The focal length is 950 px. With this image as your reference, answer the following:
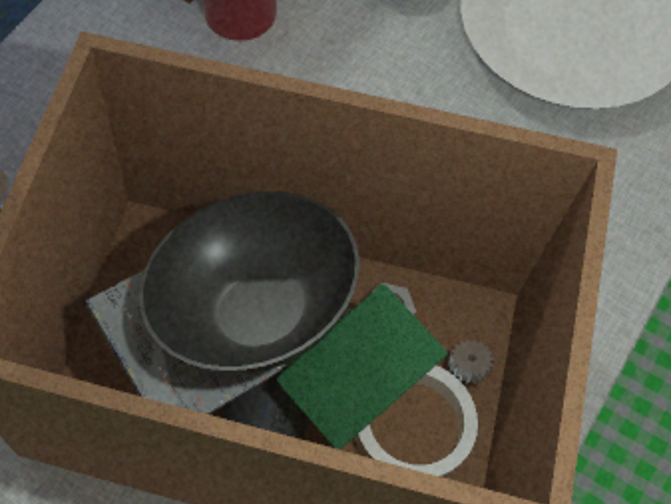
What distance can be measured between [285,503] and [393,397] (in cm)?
10.5

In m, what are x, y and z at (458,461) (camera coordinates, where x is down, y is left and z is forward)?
(0.163, -0.096, 0.744)

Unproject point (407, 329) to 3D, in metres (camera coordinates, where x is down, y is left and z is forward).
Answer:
(0.055, -0.050, 0.677)

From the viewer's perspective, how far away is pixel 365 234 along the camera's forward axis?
2.650 ft

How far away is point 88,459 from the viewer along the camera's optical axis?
2.250 ft

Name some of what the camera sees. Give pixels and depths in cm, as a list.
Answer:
- gear (470,361): 77.1 cm
- sponge (361,367): 67.7 cm
- plate (578,16): 98.7 cm

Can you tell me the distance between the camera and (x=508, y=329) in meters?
0.825

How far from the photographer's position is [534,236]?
750mm

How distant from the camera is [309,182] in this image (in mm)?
755

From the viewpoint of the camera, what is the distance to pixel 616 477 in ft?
4.642

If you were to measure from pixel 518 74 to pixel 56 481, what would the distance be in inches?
22.35

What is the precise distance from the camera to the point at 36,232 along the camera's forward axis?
25.17 inches

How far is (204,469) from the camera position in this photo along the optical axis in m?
0.620
